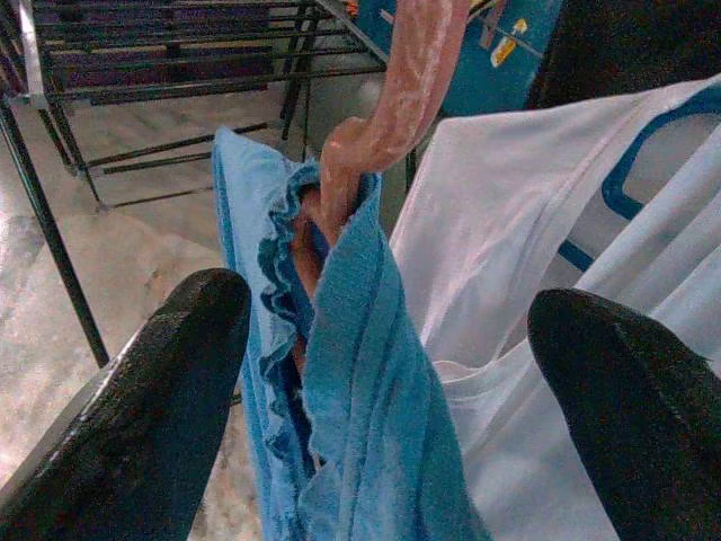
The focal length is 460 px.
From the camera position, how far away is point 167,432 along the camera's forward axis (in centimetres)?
6.4

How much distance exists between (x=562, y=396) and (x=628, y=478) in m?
0.02

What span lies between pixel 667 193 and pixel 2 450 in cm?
96.4

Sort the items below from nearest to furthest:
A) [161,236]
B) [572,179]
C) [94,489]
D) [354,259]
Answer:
[94,489] < [354,259] < [572,179] < [161,236]

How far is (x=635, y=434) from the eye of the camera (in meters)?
0.07

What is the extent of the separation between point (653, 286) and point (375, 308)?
0.541 ft

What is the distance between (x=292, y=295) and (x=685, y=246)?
0.553 feet

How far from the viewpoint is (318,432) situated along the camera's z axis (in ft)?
0.33

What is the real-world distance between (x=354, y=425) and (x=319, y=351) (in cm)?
1.7

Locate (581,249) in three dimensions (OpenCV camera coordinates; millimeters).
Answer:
(128, -12, 275)

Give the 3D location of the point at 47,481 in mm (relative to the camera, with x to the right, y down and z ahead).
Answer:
(-37, 25, 54)

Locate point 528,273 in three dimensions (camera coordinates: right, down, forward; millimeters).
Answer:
(95, 2, 270)

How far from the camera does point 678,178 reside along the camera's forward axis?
0.618 feet

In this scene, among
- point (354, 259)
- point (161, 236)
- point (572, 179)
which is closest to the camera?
point (354, 259)

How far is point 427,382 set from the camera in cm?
9.6

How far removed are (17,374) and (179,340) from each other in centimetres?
99.2

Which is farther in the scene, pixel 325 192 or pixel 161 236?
pixel 161 236

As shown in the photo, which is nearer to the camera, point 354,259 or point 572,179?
point 354,259

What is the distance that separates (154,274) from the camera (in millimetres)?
1022

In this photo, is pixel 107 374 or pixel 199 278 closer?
pixel 107 374

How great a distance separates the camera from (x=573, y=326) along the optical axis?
0.09m

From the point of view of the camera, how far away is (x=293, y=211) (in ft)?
0.33

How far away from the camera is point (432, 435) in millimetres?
94
